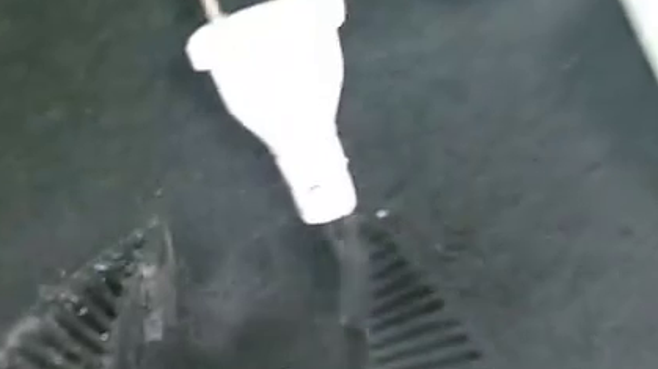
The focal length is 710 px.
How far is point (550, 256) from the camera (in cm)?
14.2
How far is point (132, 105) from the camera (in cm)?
12.1
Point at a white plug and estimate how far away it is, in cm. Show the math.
Location: (274, 69)
Edge pixels: (205, 72), (343, 63)
Size in the image = sqrt((343 - 205)^2 + (72 - 63)^2) = 138 px
Real size ≈ 2.2 cm
Distance from the camera = focal length * real size / size in the image = 710 * 2.2 / 138 = 11.3 cm
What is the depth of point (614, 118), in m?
0.134
